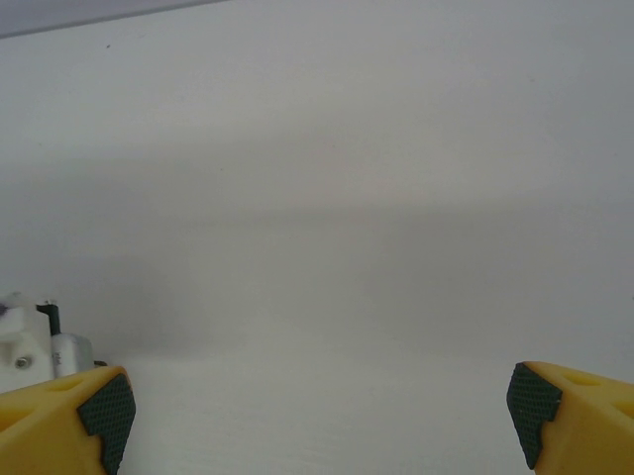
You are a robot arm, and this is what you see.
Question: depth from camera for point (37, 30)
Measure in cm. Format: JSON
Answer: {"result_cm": 53.5}

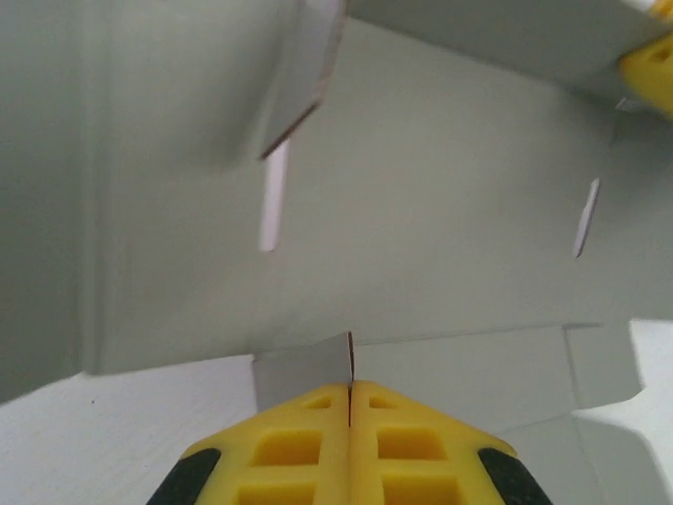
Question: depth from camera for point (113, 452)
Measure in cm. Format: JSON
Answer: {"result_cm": 16.1}

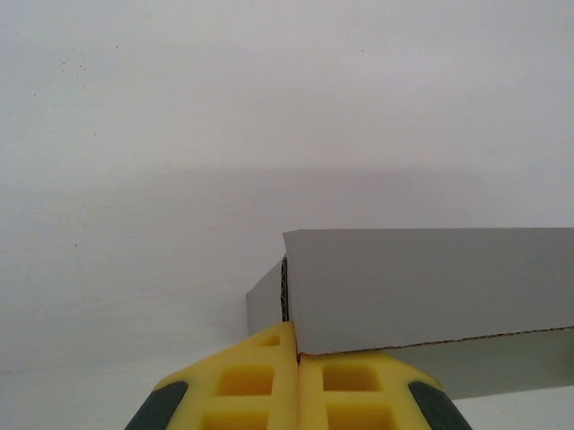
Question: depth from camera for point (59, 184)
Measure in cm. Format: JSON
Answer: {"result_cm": 19.2}

